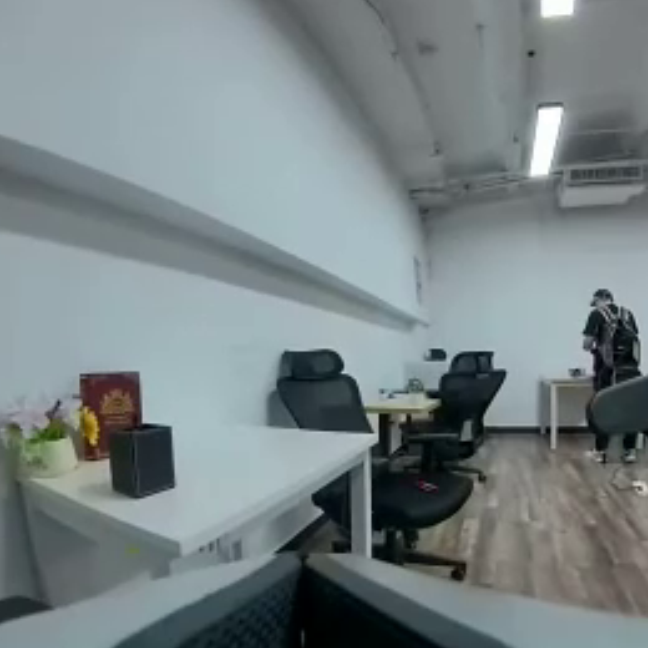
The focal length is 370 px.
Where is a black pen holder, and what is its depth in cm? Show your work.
Location: (143, 462)
Edge pixels: (110, 461), (173, 461)
Size in the image = 173 - 110 = 63 px
Real size ≈ 11.4 cm
Distance = focal length * real size / size in the image = 370 * 11.4 / 63 = 67.0 cm
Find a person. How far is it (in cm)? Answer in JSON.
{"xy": [611, 342], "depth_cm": 320.7}
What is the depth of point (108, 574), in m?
0.916
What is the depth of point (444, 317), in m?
5.015
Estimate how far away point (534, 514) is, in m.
2.085
